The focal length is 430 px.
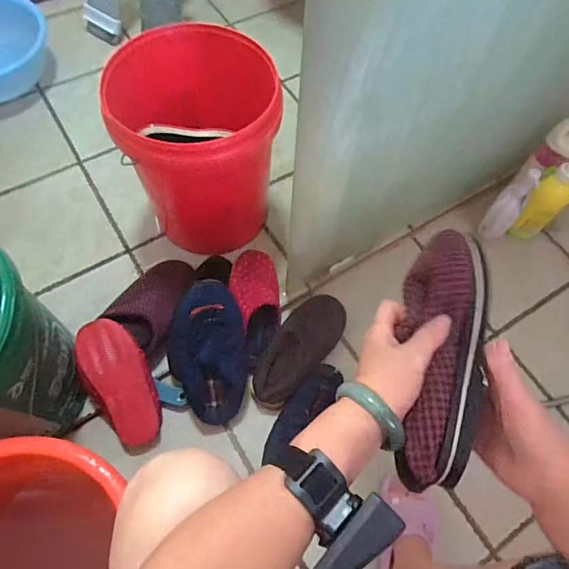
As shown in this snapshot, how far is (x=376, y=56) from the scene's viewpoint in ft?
1.578

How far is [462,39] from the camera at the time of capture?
548mm

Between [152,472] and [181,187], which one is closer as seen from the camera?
[152,472]

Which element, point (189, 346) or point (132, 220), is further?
point (132, 220)

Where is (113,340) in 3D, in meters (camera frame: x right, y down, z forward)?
(-0.315, 0.103, 0.789)

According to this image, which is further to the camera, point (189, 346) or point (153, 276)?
point (153, 276)

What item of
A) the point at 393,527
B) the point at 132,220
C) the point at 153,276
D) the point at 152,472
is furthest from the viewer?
the point at 132,220

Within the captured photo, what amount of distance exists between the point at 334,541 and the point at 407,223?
2.691ft

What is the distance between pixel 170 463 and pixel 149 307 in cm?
52.1

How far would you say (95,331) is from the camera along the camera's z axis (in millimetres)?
782

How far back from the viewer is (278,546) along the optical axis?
289 millimetres

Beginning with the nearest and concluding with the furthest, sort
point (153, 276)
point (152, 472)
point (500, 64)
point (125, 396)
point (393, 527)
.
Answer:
point (393, 527)
point (152, 472)
point (500, 64)
point (125, 396)
point (153, 276)

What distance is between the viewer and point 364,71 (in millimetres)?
491

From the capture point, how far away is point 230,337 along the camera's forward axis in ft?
2.649

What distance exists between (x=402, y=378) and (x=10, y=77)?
4.251 ft

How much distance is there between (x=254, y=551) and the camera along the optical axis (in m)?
0.275

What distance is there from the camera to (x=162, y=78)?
78.2 centimetres

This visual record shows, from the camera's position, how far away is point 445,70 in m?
0.589

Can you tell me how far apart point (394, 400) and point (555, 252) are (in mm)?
878

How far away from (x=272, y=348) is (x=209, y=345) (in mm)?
131

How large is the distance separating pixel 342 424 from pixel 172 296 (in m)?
0.593

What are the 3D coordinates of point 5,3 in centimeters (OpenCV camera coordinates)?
(-72.7, -73.3, 111.5)

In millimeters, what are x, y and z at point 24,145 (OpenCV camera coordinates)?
(-666, -356, 1097)
